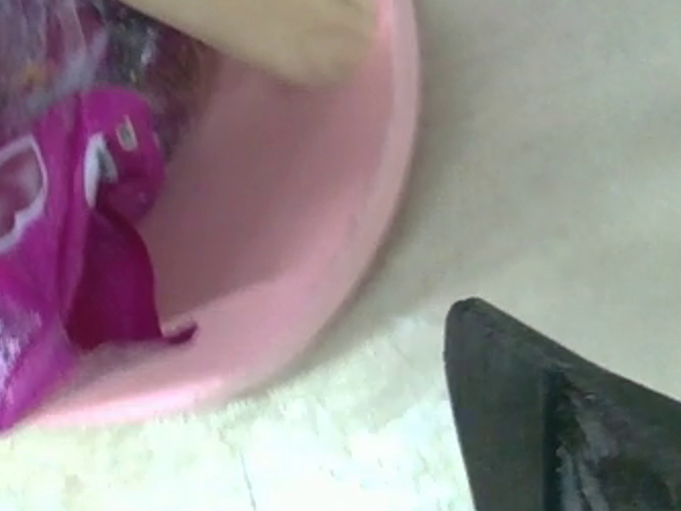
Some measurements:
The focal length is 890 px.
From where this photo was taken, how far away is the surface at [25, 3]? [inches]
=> 7 in
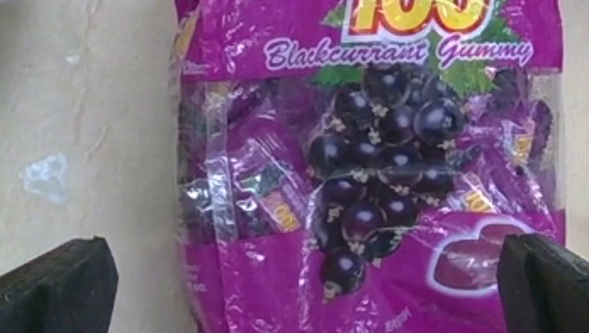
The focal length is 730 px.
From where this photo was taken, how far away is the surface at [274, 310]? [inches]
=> 9 in
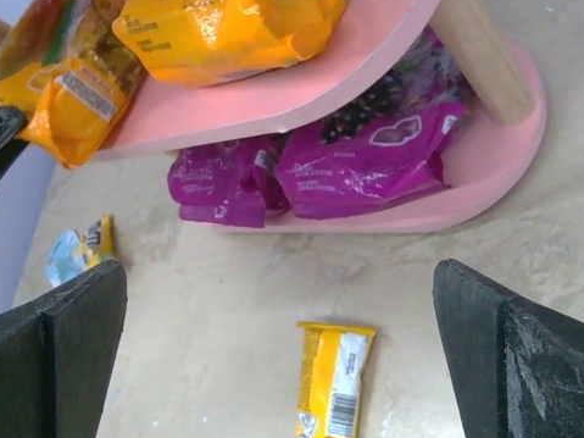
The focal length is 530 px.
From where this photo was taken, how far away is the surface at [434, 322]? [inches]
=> 15 in
